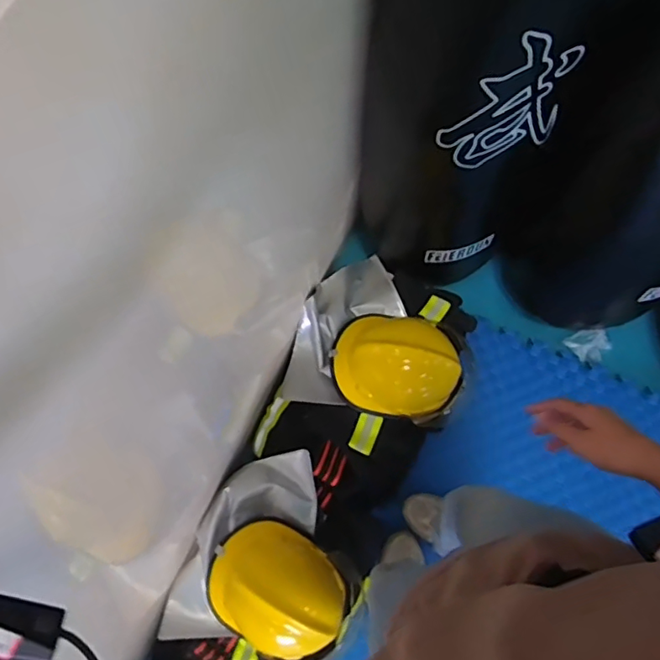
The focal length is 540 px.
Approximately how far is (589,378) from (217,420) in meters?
0.955

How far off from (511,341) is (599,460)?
0.983 meters

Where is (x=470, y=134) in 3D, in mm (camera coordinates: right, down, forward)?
(225, -313, 891)

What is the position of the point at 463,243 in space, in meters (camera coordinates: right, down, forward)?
(0.326, -0.210, 1.350)

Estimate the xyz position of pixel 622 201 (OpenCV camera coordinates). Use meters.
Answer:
(0.598, -0.263, 1.136)

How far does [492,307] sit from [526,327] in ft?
0.344

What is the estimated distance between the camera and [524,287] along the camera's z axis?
1.561 meters

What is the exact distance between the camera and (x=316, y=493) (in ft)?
3.964

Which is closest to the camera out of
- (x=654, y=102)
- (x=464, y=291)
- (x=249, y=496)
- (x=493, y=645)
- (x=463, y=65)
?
(x=493, y=645)

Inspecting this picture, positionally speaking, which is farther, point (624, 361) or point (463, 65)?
point (624, 361)

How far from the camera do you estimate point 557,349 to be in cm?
144.4

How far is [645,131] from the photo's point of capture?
934 millimetres

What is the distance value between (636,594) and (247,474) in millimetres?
983

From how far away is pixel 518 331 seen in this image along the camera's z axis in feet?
4.798

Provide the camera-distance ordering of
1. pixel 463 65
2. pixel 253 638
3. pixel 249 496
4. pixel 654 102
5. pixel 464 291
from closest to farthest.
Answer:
pixel 463 65
pixel 654 102
pixel 253 638
pixel 249 496
pixel 464 291

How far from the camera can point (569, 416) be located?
0.546 meters

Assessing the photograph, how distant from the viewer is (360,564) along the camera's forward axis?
1.195 metres

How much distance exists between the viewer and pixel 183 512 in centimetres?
119.1

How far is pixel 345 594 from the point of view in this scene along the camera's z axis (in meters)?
1.121

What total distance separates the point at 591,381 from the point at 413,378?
1.719 ft

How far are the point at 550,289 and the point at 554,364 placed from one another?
0.221 metres

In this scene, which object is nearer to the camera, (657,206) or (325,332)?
(657,206)

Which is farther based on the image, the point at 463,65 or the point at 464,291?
the point at 464,291
